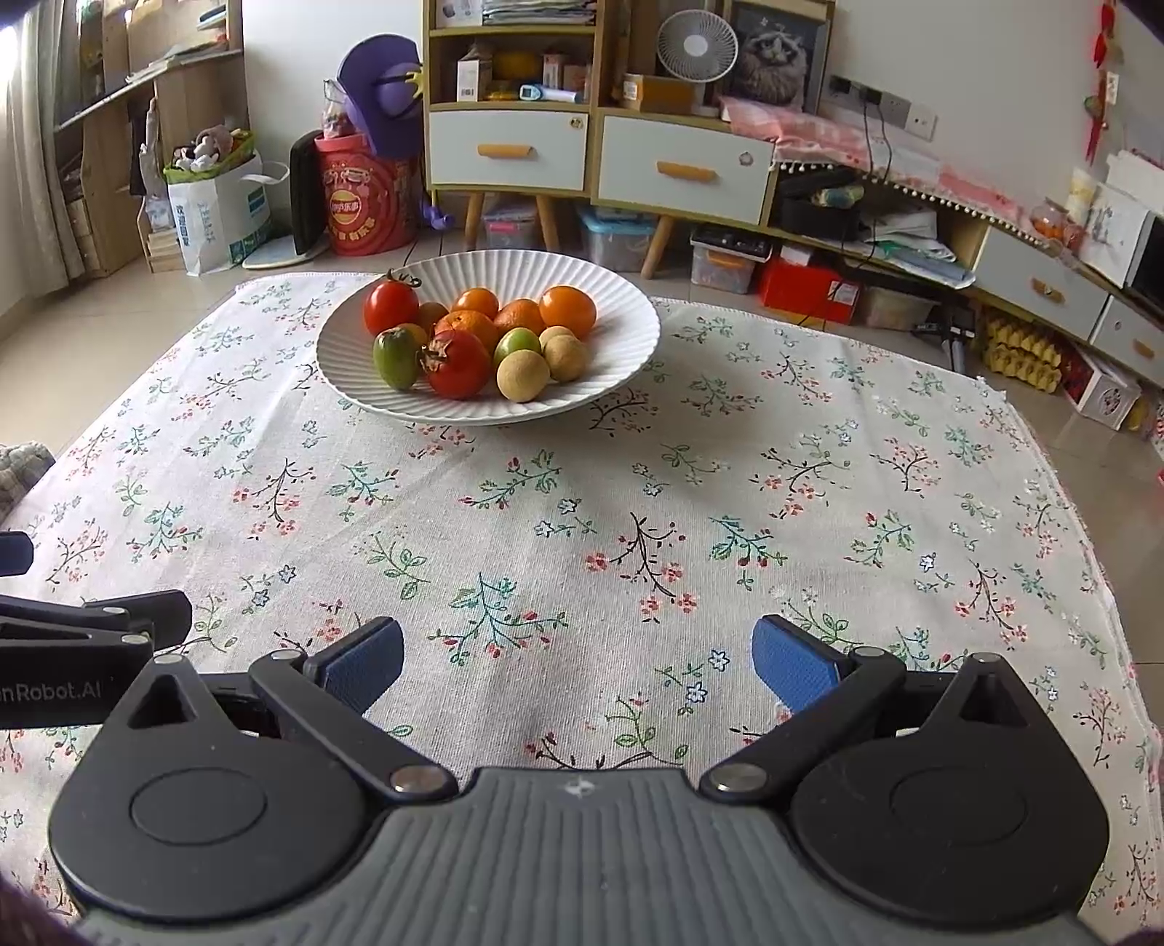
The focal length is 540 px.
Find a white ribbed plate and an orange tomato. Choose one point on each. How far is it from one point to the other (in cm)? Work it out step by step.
White ribbed plate: at (624, 340), depth ≈ 31.5 cm
Orange tomato: at (567, 307), depth ≈ 31.8 cm
Offset in the image plane ≈ 4.0 cm
Depth offset = 31.8 - 31.5 = 0.3 cm
Distance = √(offset in the image plane² + depth offset²) = √(4.0² + 0.3²) = 4.0 cm
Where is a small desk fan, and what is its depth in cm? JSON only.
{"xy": [697, 44], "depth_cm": 85.2}
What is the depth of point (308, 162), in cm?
106.5
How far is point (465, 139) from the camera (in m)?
0.993
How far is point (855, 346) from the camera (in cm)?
40.5
